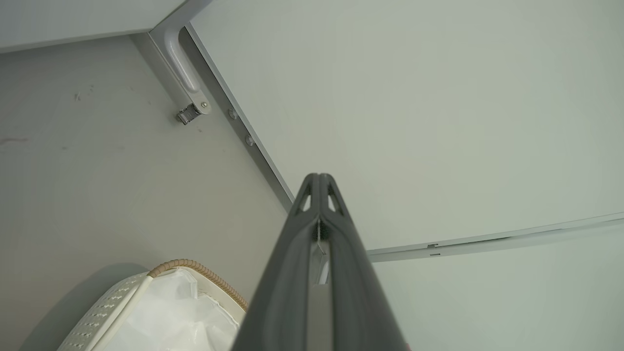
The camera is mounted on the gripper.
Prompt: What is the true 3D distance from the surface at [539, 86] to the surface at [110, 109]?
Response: 84.3 centimetres

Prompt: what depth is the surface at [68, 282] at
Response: 32.2 centimetres

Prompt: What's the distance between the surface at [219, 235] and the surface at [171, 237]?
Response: 12.3 centimetres

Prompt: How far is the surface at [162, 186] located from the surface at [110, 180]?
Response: 9.4 centimetres

